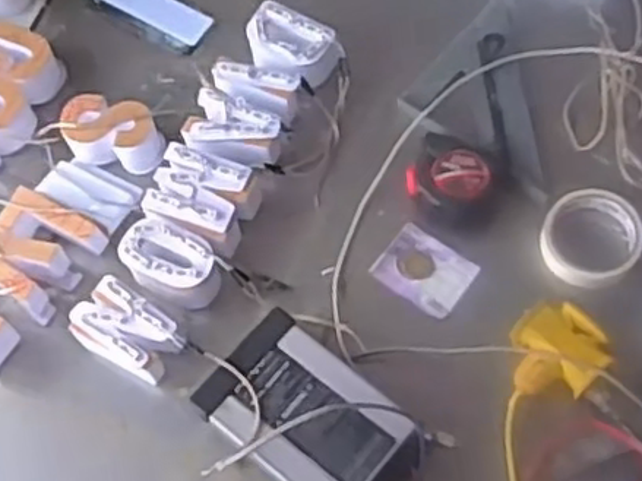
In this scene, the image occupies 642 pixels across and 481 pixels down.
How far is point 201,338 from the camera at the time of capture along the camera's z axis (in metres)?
0.832

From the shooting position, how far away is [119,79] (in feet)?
3.238

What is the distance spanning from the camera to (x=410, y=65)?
0.953 m

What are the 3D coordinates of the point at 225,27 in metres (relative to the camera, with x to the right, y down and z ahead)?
(-0.096, -0.218, 0.974)

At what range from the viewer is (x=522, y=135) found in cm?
89.8

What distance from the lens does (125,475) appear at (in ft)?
2.629

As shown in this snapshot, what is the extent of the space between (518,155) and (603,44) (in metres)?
0.161

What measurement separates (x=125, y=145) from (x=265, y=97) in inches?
5.52

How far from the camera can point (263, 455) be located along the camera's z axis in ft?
2.401

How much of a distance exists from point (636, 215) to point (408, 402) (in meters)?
0.279

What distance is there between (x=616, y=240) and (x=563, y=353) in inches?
5.49

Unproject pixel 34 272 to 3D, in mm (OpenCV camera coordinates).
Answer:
(-257, 31, 839)

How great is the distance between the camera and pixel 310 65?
89.9cm

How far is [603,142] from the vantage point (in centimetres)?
89.6

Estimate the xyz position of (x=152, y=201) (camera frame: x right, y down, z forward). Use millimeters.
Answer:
(-153, -34, 854)

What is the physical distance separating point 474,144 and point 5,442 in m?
0.519

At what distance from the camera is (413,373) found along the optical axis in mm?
849

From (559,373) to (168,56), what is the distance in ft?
1.709
